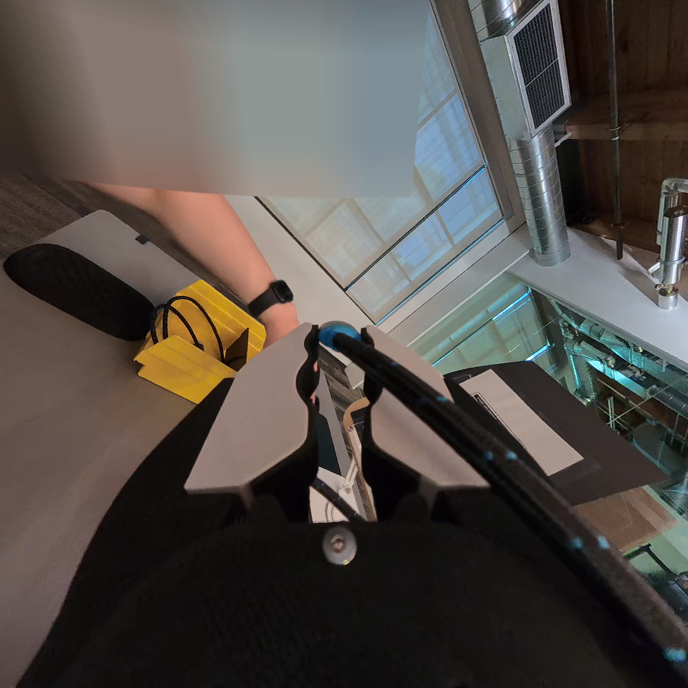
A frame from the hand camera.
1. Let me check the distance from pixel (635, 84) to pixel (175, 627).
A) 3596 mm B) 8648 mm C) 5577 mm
A)
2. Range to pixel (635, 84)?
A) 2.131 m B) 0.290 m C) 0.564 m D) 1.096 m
A)
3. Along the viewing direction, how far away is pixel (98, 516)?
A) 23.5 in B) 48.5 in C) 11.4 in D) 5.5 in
C)
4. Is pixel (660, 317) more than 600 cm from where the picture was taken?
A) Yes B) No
B)
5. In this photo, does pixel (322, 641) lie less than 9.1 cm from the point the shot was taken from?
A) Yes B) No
A)
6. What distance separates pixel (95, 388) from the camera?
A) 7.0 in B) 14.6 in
B)
